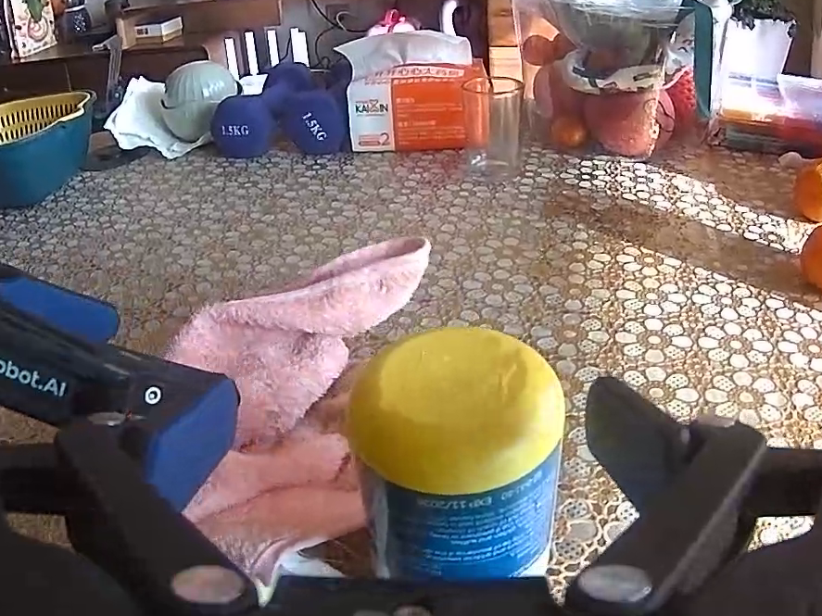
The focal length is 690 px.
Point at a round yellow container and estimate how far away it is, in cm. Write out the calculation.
Position in the image: (456, 419)
Opposite edges: (355, 453), (560, 453)
Size in pixels = 560 - 355 = 205 px
Real size ≈ 5.5 cm
Distance = focal length · real size / size in pixels = 690 · 5.5 / 205 = 18.5 cm
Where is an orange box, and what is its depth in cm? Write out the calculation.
Position in the image: (399, 109)
Opposite edges: (347, 110), (464, 105)
Size in pixels = √((464 - 347)² + (110 - 105)²) = 117 px
Real size ≈ 10.9 cm
Distance = focal length · real size / size in pixels = 690 · 10.9 / 117 = 64.3 cm
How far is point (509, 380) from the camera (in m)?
0.183
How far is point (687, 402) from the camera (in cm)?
32.3
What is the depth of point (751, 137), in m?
0.611
